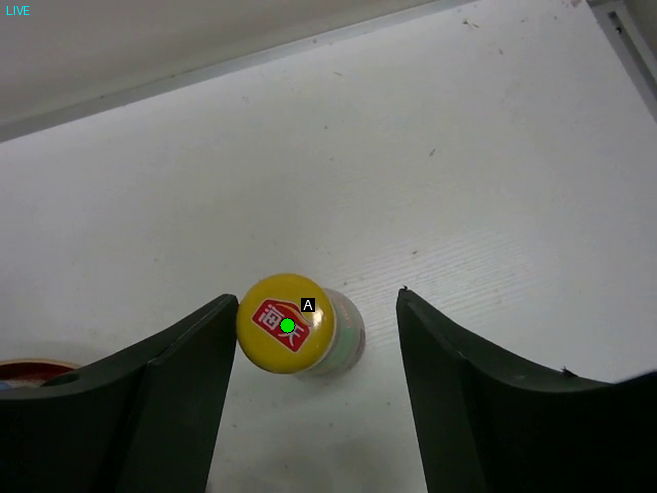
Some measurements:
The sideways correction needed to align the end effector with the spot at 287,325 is 0.9 centimetres left.
